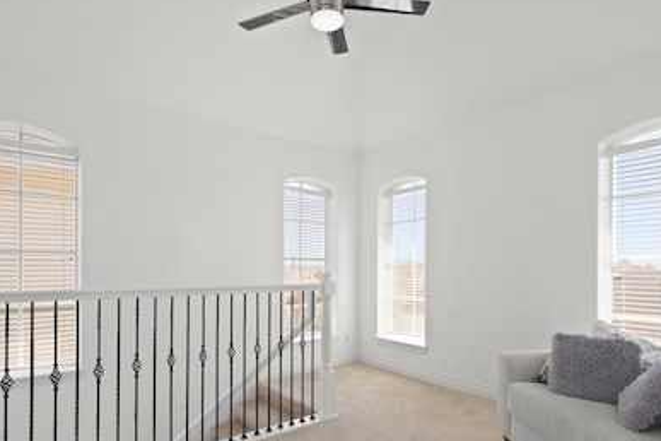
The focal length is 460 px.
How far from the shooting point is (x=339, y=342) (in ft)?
19.3

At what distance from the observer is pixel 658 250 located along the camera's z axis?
136 inches

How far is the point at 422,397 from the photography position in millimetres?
4353

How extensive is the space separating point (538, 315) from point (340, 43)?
9.27 feet

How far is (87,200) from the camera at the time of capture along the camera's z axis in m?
4.25

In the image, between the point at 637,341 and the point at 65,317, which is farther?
the point at 65,317

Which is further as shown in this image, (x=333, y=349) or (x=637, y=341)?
(x=333, y=349)

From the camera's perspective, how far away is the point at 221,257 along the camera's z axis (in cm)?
501

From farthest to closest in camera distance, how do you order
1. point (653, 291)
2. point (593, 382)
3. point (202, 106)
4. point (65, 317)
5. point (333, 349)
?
point (333, 349) > point (202, 106) > point (65, 317) > point (653, 291) > point (593, 382)

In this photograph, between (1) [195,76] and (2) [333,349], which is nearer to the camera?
(1) [195,76]

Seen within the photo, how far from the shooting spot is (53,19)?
3867mm

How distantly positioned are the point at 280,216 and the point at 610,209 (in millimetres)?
3378

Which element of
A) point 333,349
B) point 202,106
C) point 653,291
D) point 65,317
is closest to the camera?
point 653,291

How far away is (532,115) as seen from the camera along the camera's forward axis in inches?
170

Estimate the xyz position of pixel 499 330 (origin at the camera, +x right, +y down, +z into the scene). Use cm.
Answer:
(165, 108, 434)

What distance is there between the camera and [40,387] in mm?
3851

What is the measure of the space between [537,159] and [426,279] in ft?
5.78

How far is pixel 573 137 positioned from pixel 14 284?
192 inches

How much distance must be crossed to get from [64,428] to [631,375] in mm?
4333

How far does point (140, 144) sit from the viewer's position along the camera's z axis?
182 inches

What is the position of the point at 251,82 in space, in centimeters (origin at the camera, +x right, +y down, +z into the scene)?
(-77, -134, 488)

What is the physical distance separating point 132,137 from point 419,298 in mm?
3477

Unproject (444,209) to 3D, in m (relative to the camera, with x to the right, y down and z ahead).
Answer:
(1.26, -0.10, 5.06)
